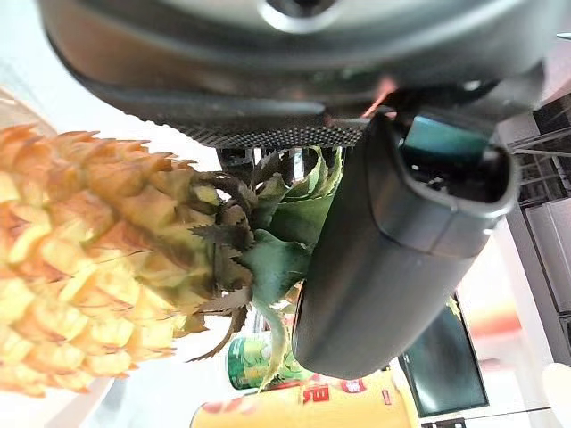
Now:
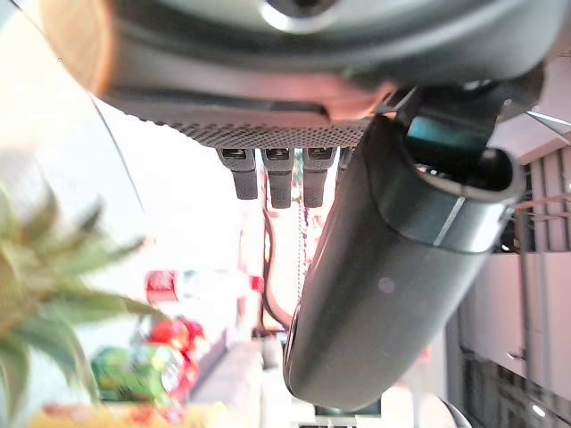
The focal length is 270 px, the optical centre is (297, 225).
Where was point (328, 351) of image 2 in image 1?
on the gripper
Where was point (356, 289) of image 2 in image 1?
on the gripper
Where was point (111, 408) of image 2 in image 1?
[276, 394]
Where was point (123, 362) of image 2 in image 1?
[262, 350]
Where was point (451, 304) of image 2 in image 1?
on the gripper
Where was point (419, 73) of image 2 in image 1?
on the gripper
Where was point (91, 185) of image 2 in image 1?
hidden
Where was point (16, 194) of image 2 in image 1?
hidden
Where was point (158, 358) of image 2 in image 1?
hidden
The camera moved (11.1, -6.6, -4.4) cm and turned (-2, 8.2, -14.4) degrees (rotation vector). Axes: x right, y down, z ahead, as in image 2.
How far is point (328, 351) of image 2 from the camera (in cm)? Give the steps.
Match in image 1: it moves with the camera, so can't triangulate
Depth ≈ 7.2 cm
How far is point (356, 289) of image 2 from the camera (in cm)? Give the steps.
Match in image 1: it moves with the camera, so can't triangulate
Depth ≈ 6.1 cm
